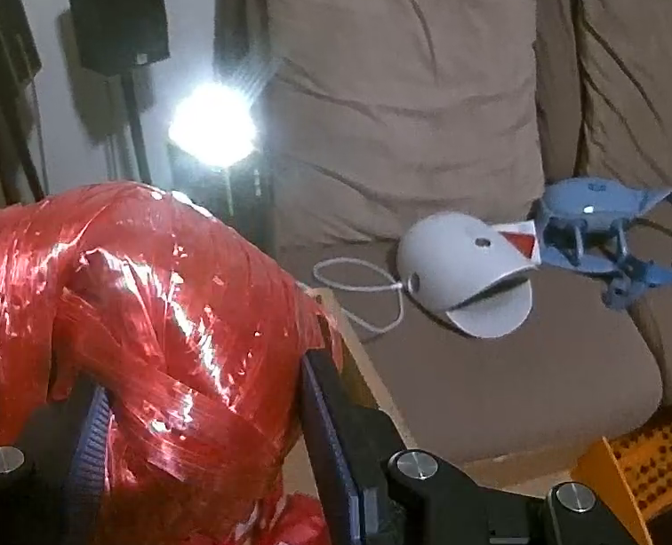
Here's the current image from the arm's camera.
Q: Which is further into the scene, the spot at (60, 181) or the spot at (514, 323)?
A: The spot at (60, 181)
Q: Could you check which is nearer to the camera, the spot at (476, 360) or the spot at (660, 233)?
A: The spot at (476, 360)
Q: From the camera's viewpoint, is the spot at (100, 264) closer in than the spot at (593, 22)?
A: Yes
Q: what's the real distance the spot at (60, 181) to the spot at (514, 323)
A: About 1.058 m
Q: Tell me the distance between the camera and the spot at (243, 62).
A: About 1.029 m
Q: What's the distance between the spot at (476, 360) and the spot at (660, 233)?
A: About 0.514 m
